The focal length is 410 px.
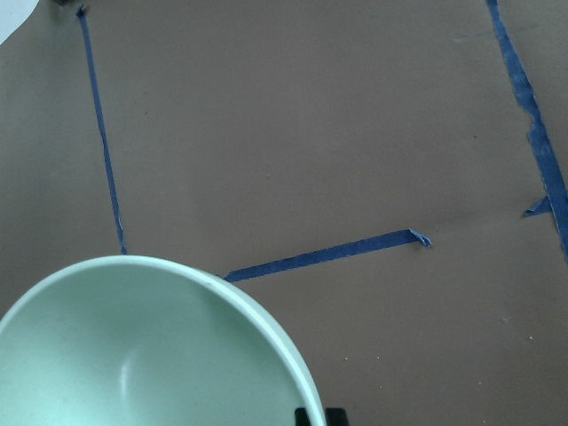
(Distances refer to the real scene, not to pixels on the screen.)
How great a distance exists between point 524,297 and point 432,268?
0.183 feet

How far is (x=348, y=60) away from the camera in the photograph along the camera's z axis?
312 mm

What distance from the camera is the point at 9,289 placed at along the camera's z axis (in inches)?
22.85

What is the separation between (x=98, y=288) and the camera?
0.593 ft

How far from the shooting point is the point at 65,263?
1.665 feet

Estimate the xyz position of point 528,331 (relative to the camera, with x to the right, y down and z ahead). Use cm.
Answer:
(14.9, 7.3, 25.0)

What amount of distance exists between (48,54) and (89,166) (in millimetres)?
172

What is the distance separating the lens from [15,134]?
57.0cm

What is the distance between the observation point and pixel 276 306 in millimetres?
346

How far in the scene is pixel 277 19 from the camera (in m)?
0.34

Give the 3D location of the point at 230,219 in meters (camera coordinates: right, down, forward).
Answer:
(-0.050, 0.007, 0.371)

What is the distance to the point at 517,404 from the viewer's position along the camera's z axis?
9.95 inches

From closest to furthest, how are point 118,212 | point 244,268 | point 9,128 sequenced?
point 244,268 < point 118,212 < point 9,128

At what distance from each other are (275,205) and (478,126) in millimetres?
164

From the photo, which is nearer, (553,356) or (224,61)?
(553,356)

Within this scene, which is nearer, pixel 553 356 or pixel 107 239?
pixel 553 356

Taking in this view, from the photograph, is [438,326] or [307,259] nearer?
[438,326]

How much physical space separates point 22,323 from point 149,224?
254 millimetres

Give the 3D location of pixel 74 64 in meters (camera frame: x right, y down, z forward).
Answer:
(-0.254, -0.178, 0.495)

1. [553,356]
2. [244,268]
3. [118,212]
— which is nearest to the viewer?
[553,356]

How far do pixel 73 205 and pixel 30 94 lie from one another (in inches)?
7.05

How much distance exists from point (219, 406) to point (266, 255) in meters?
0.17

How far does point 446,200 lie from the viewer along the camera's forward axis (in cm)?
27.5
